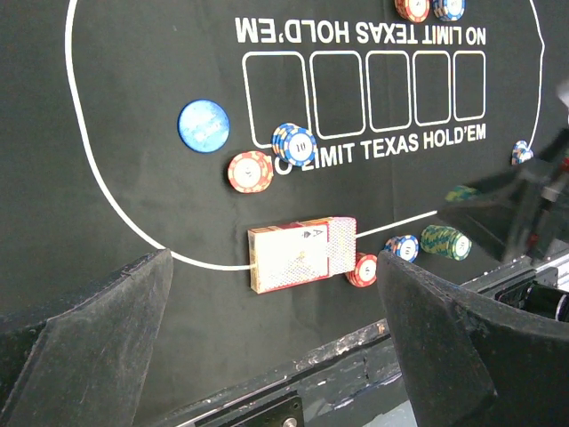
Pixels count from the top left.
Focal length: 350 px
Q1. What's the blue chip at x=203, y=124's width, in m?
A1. about 0.049m

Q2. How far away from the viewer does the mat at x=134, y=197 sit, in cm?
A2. about 31.4cm

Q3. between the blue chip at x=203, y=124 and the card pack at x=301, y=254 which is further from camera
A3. the card pack

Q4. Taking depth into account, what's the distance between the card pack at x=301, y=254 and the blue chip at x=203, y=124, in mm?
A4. about 169mm

